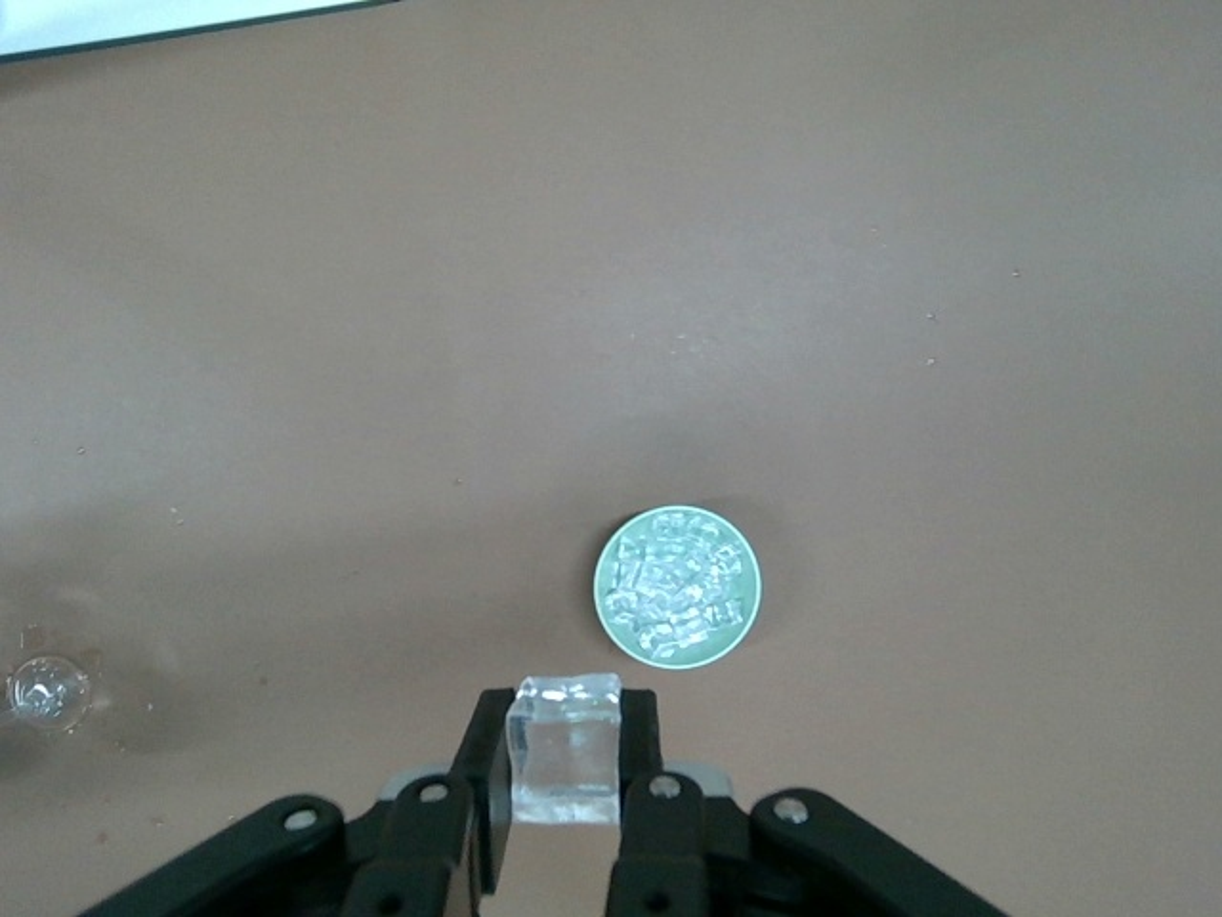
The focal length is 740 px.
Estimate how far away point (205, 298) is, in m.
0.626
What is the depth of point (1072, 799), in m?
0.660
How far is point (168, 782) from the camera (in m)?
0.661
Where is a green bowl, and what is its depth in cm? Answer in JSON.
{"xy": [676, 574], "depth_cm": 60.8}
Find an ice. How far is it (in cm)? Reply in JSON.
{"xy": [562, 725], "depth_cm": 16.5}
